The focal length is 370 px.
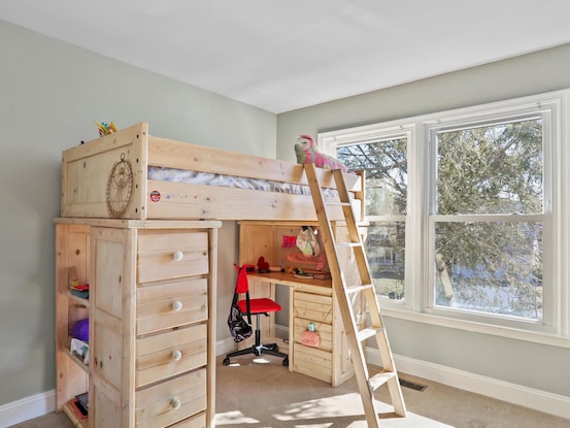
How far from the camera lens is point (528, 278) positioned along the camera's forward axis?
2.69m

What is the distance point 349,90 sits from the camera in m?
3.42

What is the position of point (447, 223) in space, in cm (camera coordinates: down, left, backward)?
(8, -132, -305)

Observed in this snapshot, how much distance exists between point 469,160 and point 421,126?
18.9 inches

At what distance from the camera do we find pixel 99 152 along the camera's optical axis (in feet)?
6.70

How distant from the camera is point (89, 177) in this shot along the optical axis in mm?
2151

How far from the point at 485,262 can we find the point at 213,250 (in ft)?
6.90

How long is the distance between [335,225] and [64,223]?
1.95 meters

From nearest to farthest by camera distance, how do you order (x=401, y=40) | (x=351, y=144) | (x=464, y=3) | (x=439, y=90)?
(x=464, y=3), (x=401, y=40), (x=439, y=90), (x=351, y=144)

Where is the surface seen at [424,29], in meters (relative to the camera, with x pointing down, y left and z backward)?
(-1.14, -0.86, -2.34)

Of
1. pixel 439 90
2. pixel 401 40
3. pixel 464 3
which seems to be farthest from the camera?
pixel 439 90

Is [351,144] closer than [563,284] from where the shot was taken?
No

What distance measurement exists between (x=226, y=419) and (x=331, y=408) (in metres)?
0.72

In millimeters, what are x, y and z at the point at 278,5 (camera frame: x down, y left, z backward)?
(-1157, 35, -2100)

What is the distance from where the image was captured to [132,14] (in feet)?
7.22

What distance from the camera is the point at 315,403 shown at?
262 centimetres

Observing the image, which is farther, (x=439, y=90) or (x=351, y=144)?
(x=351, y=144)

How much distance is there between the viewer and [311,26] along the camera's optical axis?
231 cm

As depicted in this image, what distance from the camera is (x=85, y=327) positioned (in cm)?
240

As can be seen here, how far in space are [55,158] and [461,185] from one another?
2.98 meters

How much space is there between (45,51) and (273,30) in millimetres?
1496

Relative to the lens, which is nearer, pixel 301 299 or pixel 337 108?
pixel 301 299

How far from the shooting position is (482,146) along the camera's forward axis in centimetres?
291
